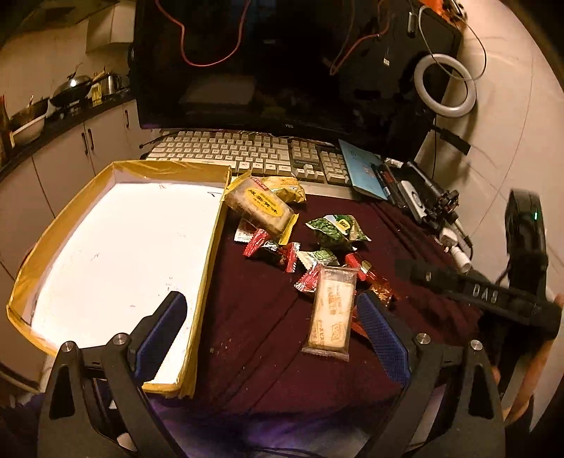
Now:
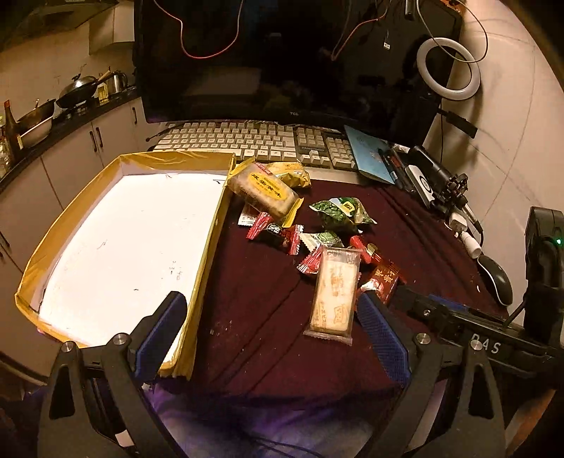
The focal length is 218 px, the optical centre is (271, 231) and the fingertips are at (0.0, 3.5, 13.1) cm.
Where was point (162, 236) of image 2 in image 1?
[158, 249]
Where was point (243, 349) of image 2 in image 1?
[244, 367]
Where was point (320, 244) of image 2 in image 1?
[316, 262]
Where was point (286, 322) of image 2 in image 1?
[285, 340]
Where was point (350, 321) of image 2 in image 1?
[347, 337]
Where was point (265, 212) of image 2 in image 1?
[262, 229]
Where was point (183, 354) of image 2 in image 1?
[187, 377]
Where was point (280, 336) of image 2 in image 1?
[279, 353]
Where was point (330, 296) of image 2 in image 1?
[328, 314]
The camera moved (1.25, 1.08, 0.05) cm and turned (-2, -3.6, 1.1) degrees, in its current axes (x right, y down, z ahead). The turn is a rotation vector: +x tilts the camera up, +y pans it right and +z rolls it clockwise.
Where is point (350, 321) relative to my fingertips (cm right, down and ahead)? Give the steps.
Same point in image 1: (347, 337)
Lens distortion: too large to triangulate
Depth by eye ≈ 17.3 cm
Right of the camera ≈ 7.0 cm
Down from the camera ≈ 8.0 cm
From the fingertips = (right, down, depth) - fingertips = (7.0, 8.0, 17.3) - (0.0, 3.5, 13.1) = (7.0, 4.5, 4.2) cm
Between the fingers? no
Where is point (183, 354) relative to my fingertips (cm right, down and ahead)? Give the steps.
Same point in image 1: (187, 377)
Lens distortion: too large to triangulate
Depth by eye ≈ 12.1 cm
Right of the camera ≈ -6.0 cm
Down from the camera ≈ 8.4 cm
From the fingertips = (right, down, depth) - fingertips = (-6.0, 8.4, 12.1) - (0.0, 3.5, 13.1) = (-6.0, 4.9, -1.0) cm
Between the fingers? no
